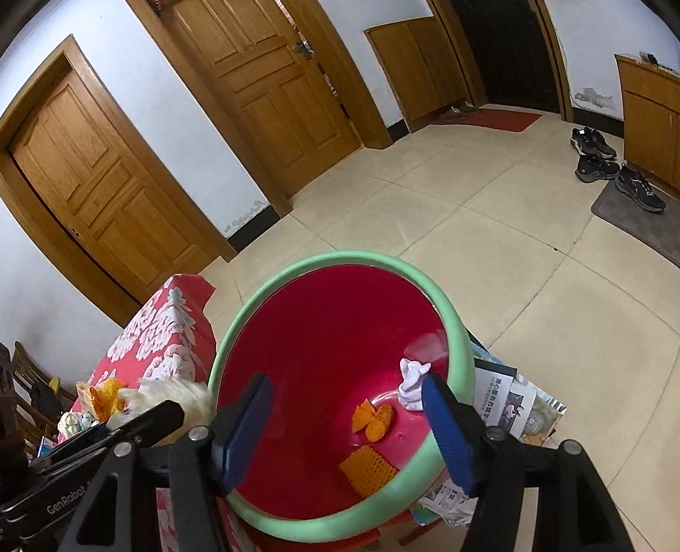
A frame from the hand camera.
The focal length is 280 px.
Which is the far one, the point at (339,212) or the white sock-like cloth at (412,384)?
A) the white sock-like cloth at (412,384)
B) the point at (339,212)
B

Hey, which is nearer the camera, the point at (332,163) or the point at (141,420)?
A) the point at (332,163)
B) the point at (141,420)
B

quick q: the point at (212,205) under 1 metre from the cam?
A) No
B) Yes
A

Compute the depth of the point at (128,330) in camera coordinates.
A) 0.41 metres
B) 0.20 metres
A

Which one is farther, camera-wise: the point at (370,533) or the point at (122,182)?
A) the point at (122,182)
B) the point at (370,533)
A

